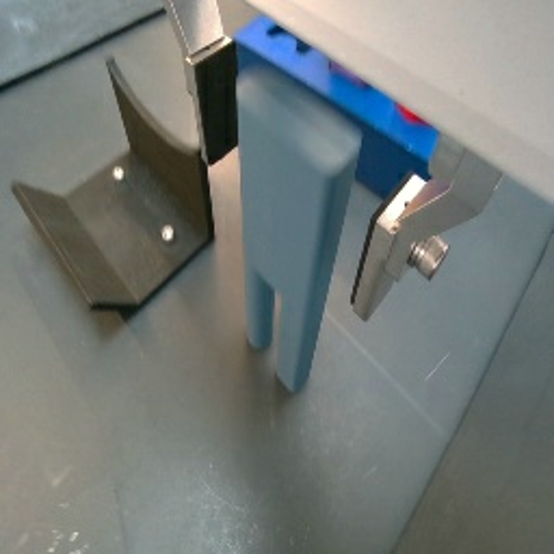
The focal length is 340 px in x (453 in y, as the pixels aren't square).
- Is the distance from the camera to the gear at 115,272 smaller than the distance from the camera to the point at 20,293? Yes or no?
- no gear visible
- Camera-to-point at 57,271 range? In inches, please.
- approximately 10.7in
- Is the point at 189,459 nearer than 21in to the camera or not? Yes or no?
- yes
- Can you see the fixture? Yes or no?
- yes
